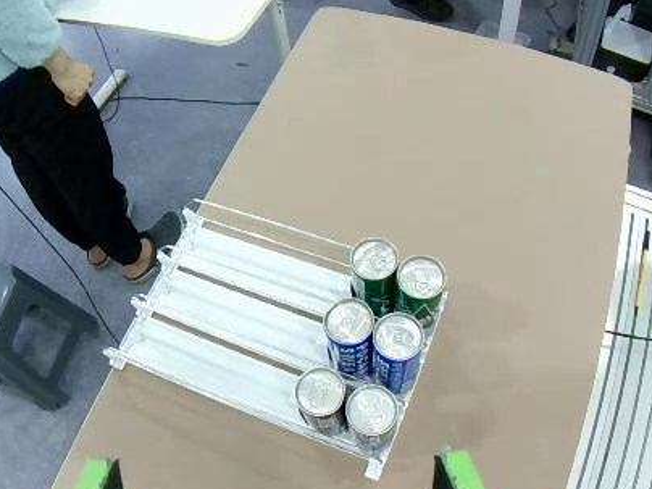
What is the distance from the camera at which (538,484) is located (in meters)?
0.616

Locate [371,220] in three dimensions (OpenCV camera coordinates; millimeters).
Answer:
(64, -34, 808)

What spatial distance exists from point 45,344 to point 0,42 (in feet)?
3.684

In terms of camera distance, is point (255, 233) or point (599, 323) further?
point (255, 233)

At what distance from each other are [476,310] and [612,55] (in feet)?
5.288

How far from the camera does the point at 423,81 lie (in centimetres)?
93.5

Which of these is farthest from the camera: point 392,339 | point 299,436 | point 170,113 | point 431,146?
point 170,113

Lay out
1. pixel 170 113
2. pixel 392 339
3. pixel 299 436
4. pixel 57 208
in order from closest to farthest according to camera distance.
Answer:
pixel 392 339
pixel 299 436
pixel 57 208
pixel 170 113

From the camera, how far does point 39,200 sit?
1.483 m

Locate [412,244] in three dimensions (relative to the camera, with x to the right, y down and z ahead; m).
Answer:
(0.117, -0.001, 0.784)

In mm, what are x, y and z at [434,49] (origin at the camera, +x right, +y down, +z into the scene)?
(194, -344, 976)

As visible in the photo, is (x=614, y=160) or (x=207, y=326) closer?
(x=207, y=326)

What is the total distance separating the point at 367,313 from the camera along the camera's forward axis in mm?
587

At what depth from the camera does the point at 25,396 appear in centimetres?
163.3

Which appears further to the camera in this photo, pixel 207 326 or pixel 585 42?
pixel 585 42

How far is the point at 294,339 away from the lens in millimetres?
724

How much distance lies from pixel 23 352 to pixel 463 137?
5.066 feet

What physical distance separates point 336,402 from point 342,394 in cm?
1.0

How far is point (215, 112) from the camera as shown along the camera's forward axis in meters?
2.193

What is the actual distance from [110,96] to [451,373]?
2.025 m

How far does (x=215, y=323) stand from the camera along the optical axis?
0.742 m

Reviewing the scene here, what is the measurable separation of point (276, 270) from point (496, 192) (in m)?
0.334

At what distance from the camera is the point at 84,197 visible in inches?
54.03
